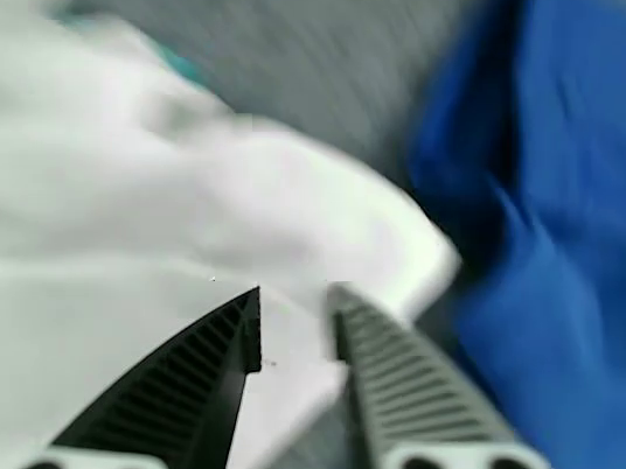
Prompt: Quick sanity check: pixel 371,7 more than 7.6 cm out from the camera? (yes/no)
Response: Yes

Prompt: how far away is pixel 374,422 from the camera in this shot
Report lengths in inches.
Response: About 3.3 in

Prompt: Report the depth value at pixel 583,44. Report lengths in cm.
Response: About 18.3 cm

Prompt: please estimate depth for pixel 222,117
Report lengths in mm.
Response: About 165 mm

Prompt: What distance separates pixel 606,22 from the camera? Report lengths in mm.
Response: About 184 mm

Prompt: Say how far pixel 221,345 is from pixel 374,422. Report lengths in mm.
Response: About 40 mm

